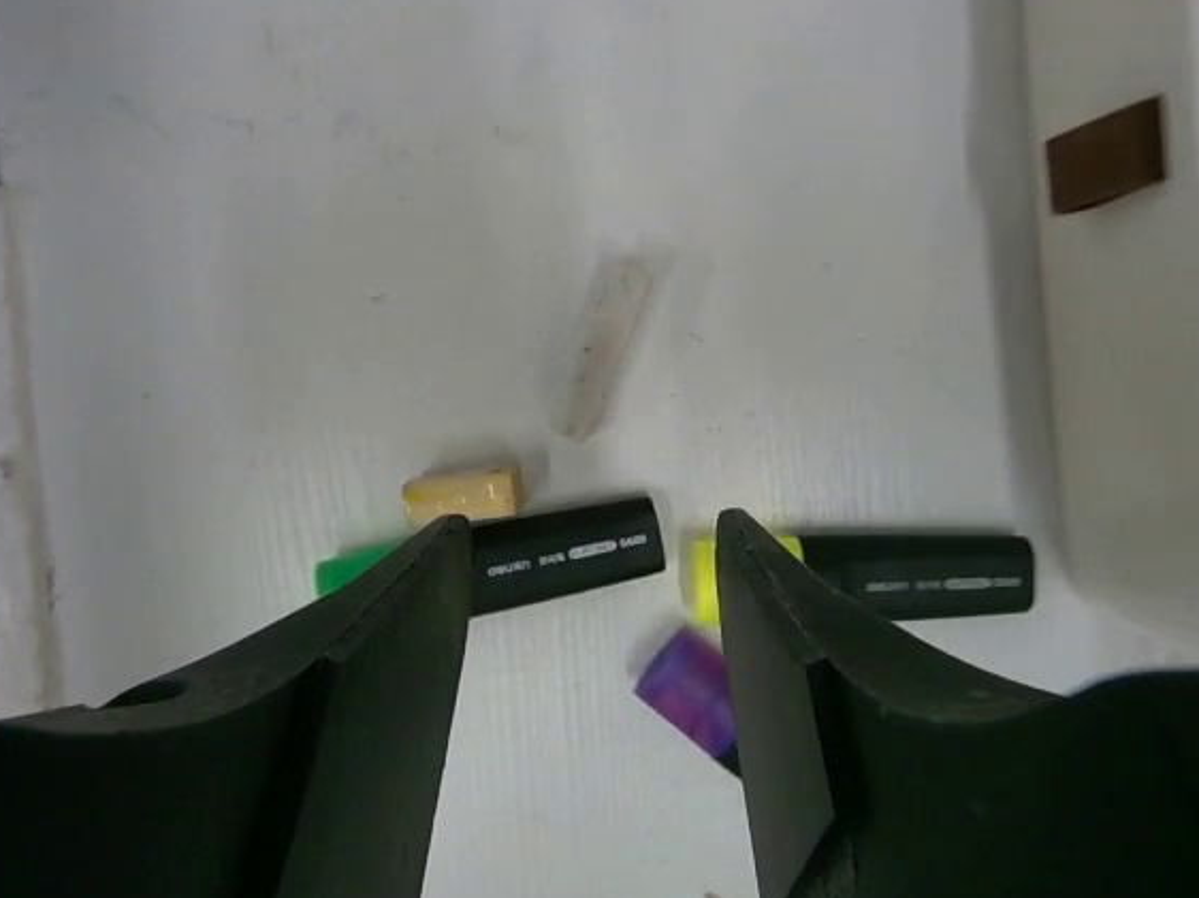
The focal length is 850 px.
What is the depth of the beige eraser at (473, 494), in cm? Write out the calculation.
Actual span ≈ 3.3 cm
Opposite edges: (406, 504), (520, 488)
Span in the image = √((520 - 406)² + (504 - 488)²) = 115 px
Depth = focal length × actual span / span in the image = 850 × 3.3 / 115 = 24.4 cm
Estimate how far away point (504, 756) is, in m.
0.27
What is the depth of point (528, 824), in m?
0.27
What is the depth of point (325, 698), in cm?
7.5
